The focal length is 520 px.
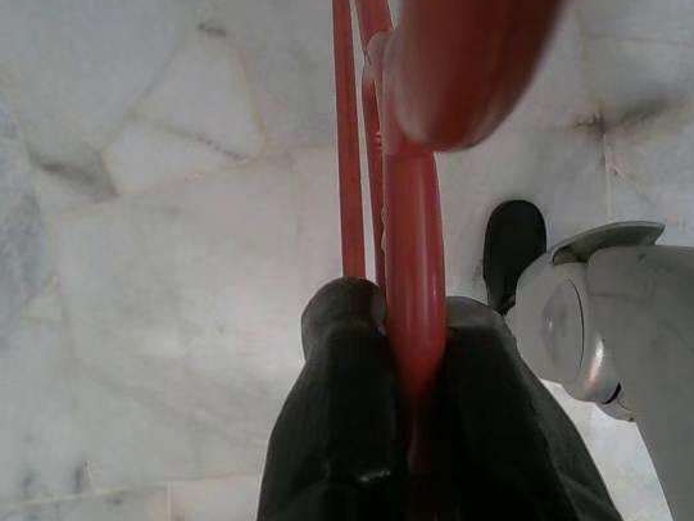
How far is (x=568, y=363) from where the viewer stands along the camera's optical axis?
1.020 feet

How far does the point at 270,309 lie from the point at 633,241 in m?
0.451

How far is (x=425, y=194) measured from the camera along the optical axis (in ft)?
0.236

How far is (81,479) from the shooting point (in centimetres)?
72.4

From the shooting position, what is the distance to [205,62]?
0.617m

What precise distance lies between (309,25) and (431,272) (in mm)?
601

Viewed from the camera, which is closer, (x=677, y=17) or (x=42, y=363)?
(x=677, y=17)

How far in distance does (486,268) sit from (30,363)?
603 mm

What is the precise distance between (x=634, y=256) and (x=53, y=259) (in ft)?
2.170

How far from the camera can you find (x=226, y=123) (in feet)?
2.056

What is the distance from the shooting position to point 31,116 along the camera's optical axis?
0.640 m

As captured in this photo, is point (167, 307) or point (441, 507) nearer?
point (441, 507)

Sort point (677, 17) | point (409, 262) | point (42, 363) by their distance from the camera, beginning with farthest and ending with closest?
1. point (42, 363)
2. point (677, 17)
3. point (409, 262)

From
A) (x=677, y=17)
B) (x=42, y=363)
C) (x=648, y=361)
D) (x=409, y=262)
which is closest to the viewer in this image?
(x=409, y=262)

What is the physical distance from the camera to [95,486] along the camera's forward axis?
72.4 cm

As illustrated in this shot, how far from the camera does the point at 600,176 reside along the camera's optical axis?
60.4cm

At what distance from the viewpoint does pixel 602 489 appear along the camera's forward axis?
2.36 inches

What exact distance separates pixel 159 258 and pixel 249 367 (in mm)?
178

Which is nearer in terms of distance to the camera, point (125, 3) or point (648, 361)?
point (648, 361)

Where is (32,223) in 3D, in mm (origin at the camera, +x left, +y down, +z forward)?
(397, -46, 663)

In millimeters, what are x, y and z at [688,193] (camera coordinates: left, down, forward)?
(-399, -79, 600)

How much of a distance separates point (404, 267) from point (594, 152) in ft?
2.010

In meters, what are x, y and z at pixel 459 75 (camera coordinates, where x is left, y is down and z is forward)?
(-0.014, -0.023, 0.064)
